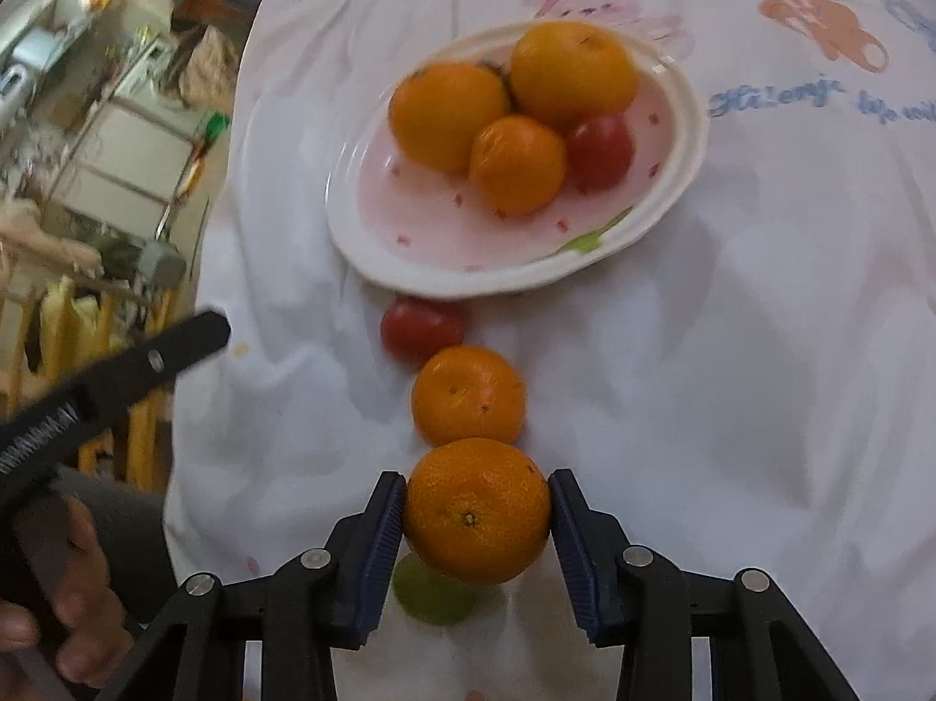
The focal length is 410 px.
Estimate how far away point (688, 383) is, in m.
0.130
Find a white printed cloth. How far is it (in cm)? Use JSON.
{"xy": [757, 369], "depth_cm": 11.5}
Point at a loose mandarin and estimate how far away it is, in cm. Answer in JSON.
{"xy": [468, 395], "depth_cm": 14.2}
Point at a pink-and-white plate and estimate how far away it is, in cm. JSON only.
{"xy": [427, 264], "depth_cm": 17.5}
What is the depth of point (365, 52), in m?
0.245
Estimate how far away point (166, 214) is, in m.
1.695
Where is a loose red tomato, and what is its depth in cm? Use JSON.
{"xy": [421, 330], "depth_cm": 16.5}
